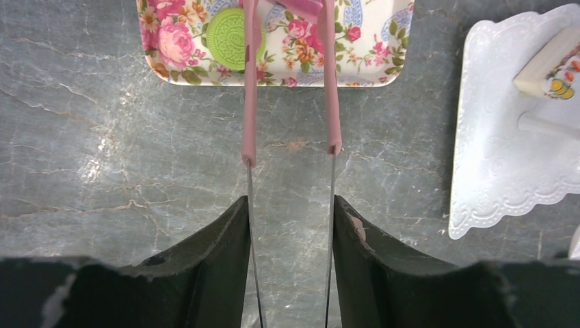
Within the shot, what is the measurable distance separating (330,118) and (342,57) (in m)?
0.13

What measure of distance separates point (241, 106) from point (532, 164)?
15.06 inches

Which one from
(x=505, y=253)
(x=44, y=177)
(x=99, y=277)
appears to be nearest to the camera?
(x=99, y=277)

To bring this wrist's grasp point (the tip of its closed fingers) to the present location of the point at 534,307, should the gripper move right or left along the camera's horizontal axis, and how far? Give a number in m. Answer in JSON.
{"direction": "right", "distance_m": 0.028}

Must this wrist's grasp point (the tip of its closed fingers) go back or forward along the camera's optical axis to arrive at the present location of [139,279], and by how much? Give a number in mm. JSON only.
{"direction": "back", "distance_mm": 107}

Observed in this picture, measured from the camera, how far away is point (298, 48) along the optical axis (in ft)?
0.80

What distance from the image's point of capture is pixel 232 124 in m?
0.26

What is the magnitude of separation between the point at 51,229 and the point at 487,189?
18.30 inches

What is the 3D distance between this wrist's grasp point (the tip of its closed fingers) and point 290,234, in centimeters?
17.3

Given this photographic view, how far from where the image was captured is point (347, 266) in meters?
0.10

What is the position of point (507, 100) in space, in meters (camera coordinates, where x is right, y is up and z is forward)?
(0.242, 0.074, 0.334)

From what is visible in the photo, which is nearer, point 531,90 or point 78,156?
point 78,156

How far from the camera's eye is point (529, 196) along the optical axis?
1.266 feet

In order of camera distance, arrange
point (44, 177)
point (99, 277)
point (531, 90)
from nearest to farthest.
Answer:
point (99, 277)
point (44, 177)
point (531, 90)

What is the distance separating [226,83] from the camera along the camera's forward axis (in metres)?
0.23

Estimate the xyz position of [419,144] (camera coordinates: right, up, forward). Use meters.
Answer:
(0.137, 0.023, 0.323)

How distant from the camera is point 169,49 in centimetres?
21.8

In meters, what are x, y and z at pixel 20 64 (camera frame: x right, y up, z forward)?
(-0.184, 0.068, 0.198)

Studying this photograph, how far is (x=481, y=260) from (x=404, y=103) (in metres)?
0.30

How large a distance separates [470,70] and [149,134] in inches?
12.15

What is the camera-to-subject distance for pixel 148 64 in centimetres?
20.4

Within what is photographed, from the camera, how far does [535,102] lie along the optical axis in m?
0.35

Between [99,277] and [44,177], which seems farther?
[44,177]

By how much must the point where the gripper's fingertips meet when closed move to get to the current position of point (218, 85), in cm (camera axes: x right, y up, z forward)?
(-5.6, 7.9, 7.4)

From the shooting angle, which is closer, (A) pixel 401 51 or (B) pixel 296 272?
(A) pixel 401 51

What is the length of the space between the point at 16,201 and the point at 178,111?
0.463 ft

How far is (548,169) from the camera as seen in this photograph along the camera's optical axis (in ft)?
1.27
